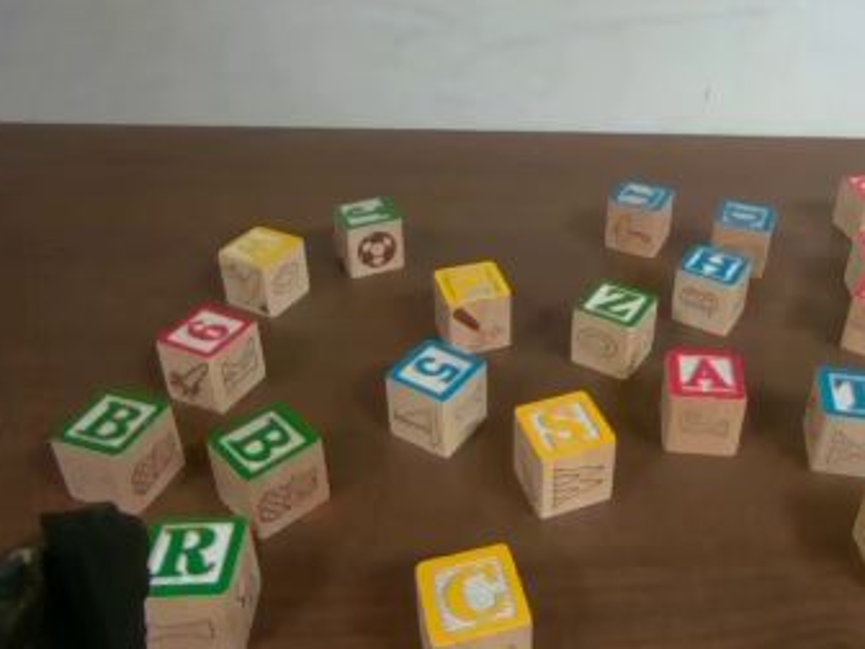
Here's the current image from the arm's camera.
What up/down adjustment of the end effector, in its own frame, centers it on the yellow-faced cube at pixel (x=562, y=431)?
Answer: down by 0.124 m
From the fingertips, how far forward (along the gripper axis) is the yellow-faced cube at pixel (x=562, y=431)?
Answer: 0.177 m
